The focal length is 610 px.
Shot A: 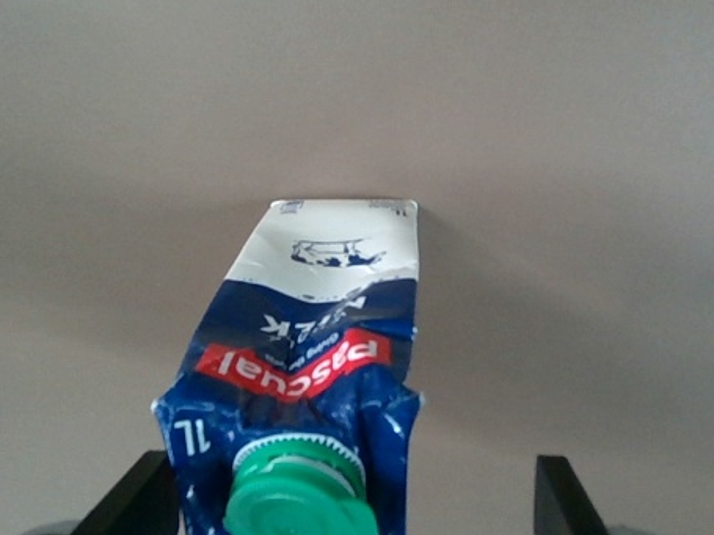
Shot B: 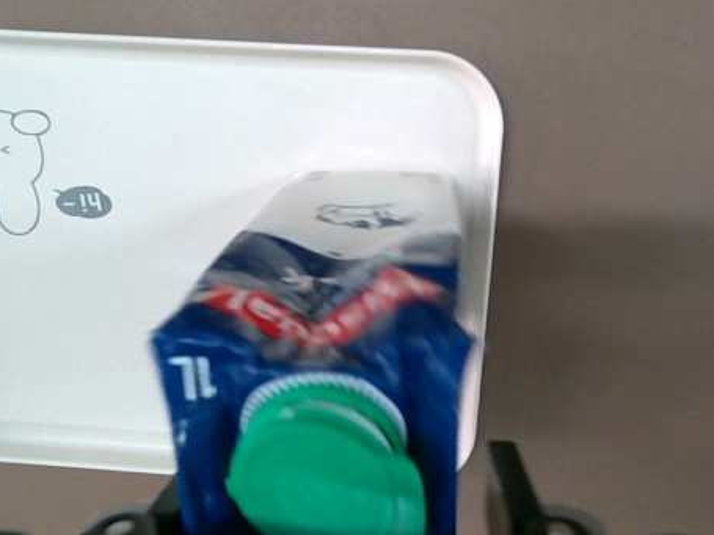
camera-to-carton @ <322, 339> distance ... 10.3 centimeters
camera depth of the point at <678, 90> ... 26.7 centimeters
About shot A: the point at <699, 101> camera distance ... 27.8 centimeters
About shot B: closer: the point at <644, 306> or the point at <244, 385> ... the point at <244, 385>
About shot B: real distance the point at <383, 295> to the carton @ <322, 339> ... 1.6 centimeters
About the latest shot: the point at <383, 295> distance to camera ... 11.2 centimeters
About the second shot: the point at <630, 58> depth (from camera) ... 26.6 centimeters
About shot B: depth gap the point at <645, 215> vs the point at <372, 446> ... 18.4 centimeters
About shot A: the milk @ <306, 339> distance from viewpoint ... 18.3 centimeters
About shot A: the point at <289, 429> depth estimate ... 14.0 centimeters
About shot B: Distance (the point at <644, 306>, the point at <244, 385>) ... 25.1 centimeters
